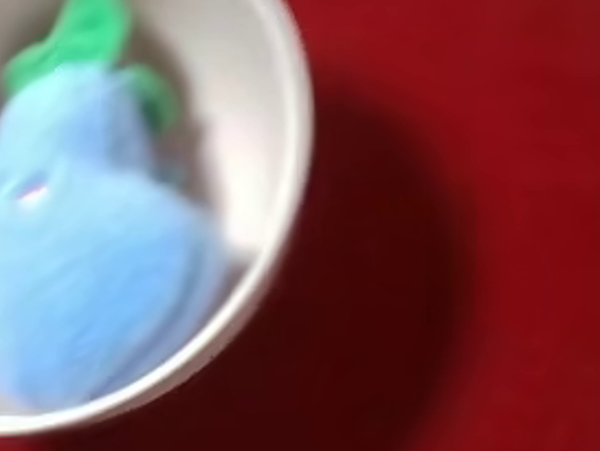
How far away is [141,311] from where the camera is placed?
334 mm

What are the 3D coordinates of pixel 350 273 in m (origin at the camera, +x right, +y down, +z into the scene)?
(0.015, 0.015, 0.403)

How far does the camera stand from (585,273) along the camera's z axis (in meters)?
0.392

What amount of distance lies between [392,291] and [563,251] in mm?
51

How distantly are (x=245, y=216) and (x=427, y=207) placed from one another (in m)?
0.056

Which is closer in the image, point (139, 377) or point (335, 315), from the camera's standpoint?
point (139, 377)

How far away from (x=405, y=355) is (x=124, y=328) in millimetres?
97

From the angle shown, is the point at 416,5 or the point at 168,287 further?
the point at 416,5

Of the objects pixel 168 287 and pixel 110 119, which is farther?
pixel 110 119

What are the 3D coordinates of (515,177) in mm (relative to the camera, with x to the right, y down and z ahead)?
(64, -14, 405)

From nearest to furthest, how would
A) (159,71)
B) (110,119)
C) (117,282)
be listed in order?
1. (117,282)
2. (110,119)
3. (159,71)

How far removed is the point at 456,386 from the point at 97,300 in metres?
0.114

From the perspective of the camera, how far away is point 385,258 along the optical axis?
403 mm

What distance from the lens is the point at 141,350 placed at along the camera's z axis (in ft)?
1.101

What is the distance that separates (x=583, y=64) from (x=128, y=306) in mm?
165

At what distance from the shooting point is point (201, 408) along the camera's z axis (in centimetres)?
39.7

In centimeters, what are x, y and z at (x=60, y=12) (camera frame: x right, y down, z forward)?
(-7.3, -6.5, 40.6)

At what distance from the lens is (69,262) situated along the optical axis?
338 millimetres

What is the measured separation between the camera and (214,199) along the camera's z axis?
406 millimetres

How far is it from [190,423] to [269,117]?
0.096m

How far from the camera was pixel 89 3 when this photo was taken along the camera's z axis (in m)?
0.393

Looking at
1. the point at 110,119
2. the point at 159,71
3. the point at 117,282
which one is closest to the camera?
the point at 117,282

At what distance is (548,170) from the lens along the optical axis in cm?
40.4
